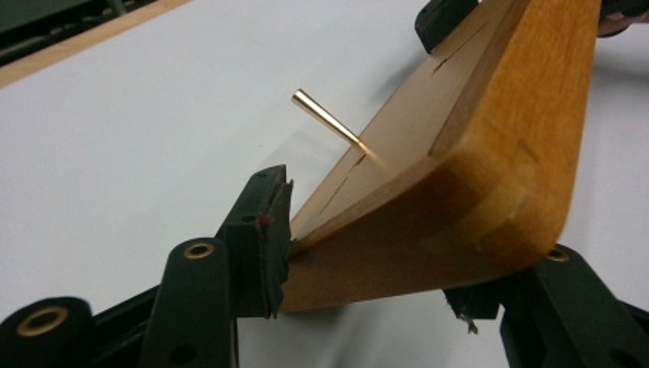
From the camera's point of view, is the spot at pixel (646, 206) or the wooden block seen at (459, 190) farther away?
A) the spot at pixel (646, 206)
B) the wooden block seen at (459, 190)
A) the spot at pixel (646, 206)
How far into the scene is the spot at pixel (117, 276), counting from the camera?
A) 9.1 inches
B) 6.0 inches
B) 6.0 inches
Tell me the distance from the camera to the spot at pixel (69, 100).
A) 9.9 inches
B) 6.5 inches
A) 9.9 inches
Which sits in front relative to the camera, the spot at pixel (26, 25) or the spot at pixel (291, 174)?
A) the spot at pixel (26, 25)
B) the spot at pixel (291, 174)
B) the spot at pixel (291, 174)
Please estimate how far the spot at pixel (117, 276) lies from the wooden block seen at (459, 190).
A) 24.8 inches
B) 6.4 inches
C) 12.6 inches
B) 6.4 inches
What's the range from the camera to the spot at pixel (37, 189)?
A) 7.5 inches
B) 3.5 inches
A) 7.5 inches
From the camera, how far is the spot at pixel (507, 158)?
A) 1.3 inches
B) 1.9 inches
B) 1.9 inches
